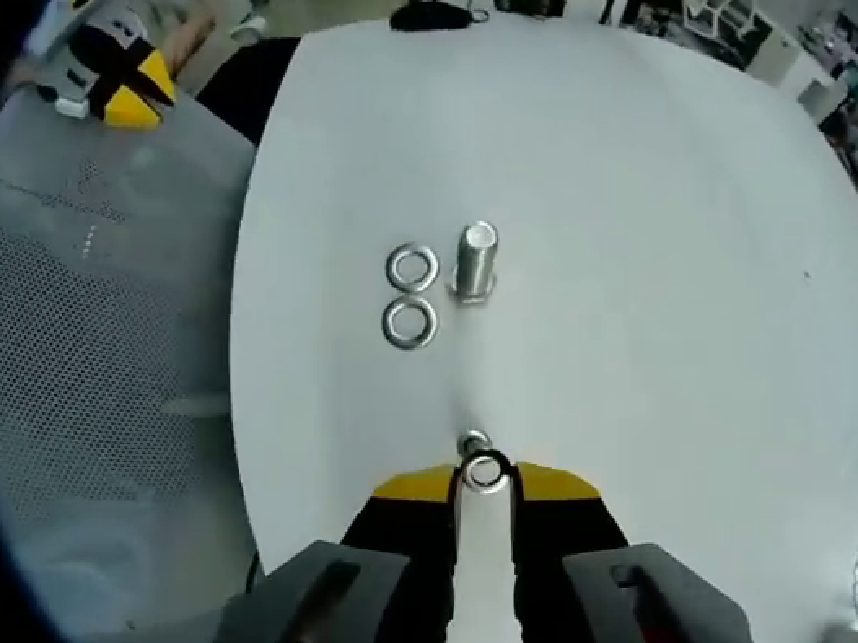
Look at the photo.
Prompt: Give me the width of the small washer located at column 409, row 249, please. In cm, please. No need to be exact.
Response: 4

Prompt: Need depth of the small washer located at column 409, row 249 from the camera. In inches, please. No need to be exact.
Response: 9

